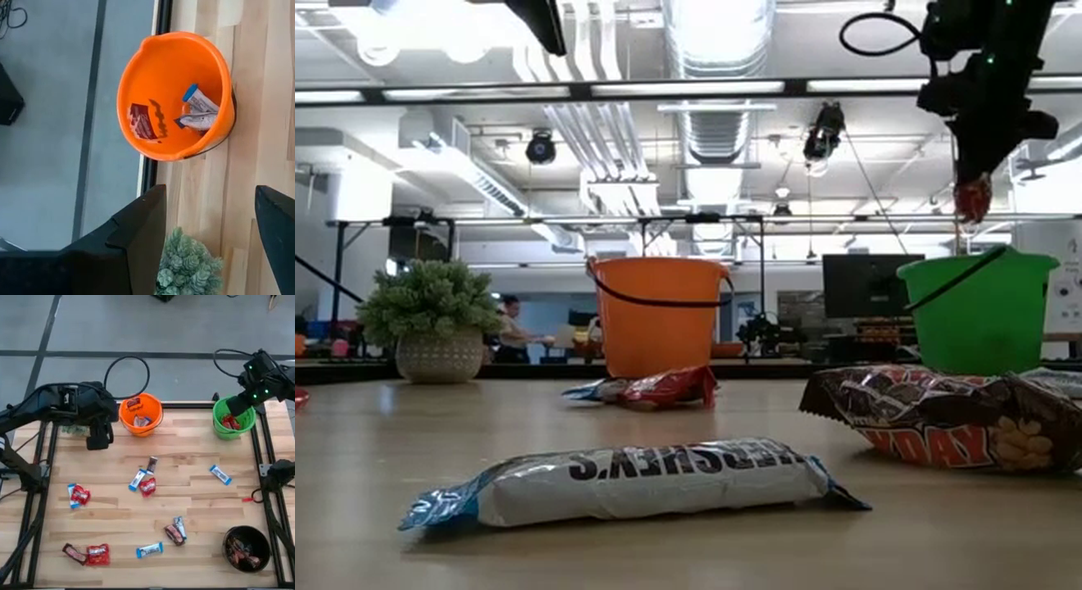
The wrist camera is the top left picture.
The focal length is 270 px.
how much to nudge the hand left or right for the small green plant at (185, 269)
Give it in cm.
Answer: 1.3 cm to the left
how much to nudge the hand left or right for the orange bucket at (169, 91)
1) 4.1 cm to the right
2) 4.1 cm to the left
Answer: 2) 4.1 cm to the left
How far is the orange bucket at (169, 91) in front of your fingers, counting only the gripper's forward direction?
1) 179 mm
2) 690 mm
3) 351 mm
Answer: 3) 351 mm
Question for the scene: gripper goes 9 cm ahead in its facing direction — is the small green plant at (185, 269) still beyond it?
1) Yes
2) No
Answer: 1) Yes
